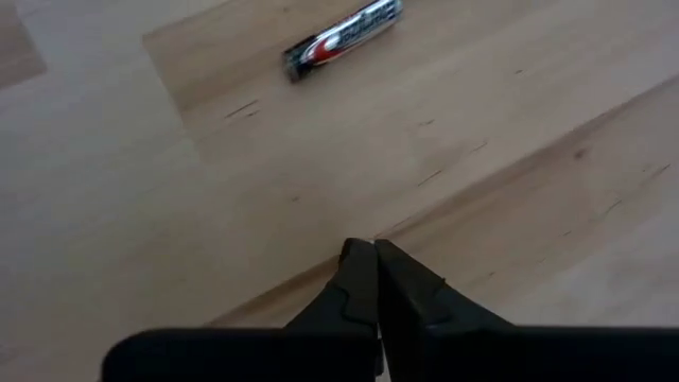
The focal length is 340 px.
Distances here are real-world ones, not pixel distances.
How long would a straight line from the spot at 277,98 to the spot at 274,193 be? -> 3.2 centimetres
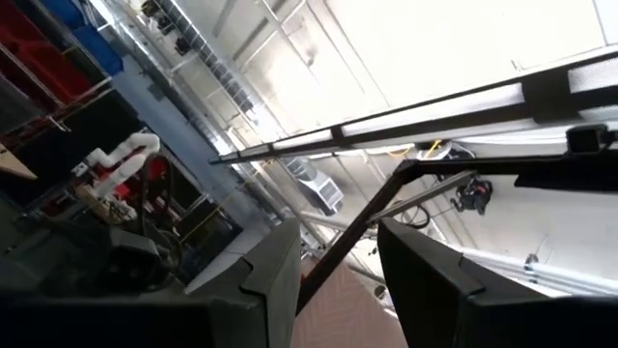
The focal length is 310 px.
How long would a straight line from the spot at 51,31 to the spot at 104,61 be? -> 46.7 centimetres
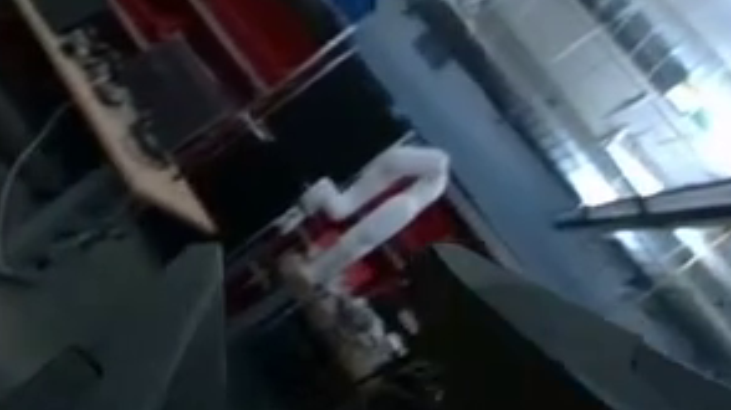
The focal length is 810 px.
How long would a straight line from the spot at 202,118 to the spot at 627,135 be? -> 238.7 centimetres
